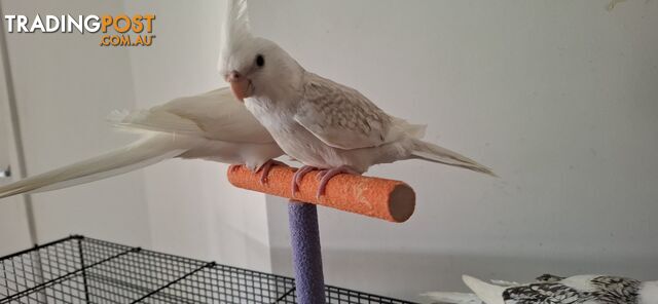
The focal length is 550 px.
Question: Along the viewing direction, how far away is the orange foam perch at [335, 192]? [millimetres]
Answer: It's roughly 458 mm from the lens.

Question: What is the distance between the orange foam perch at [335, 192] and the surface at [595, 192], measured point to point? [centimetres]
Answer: About 35.3 cm.

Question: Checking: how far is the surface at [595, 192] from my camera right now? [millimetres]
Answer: I'd say 639 mm.

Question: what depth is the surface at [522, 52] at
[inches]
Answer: About 25.2 in.

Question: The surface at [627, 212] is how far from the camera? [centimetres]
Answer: I'd say 62.5 cm.

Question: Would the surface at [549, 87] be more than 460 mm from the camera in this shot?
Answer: Yes

